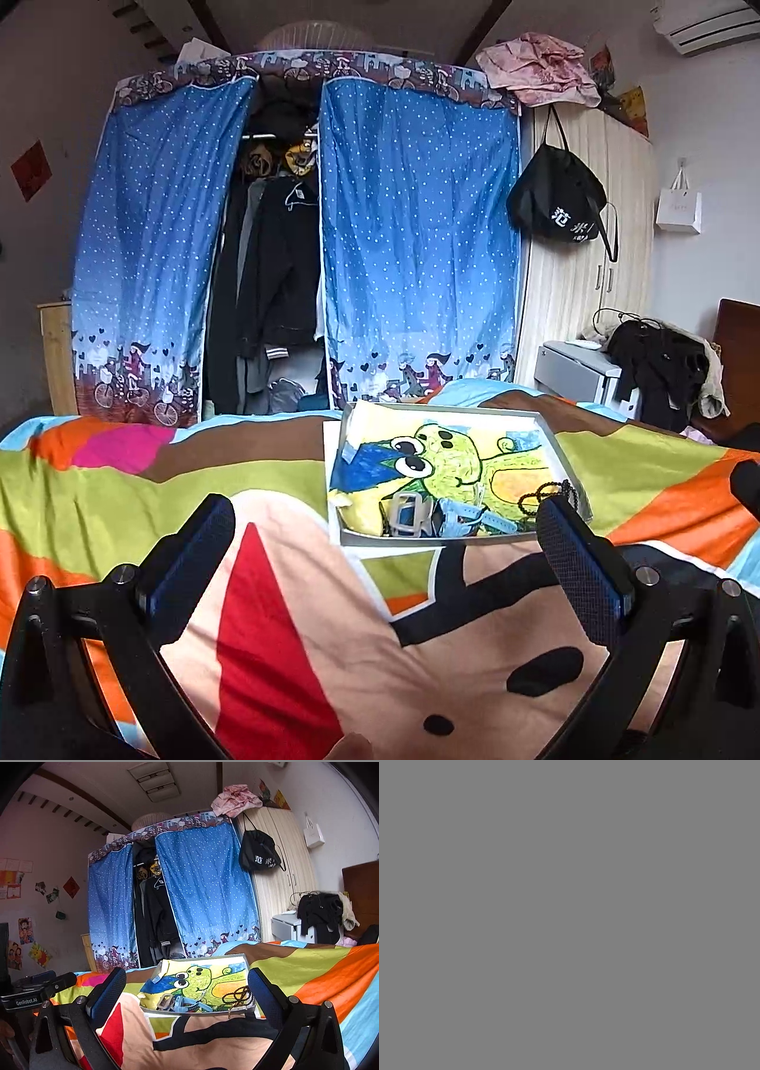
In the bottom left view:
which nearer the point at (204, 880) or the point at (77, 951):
The point at (204, 880).
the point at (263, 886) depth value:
41 in.
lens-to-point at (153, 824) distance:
44 in.
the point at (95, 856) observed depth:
48 in.
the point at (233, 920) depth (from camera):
41 in.
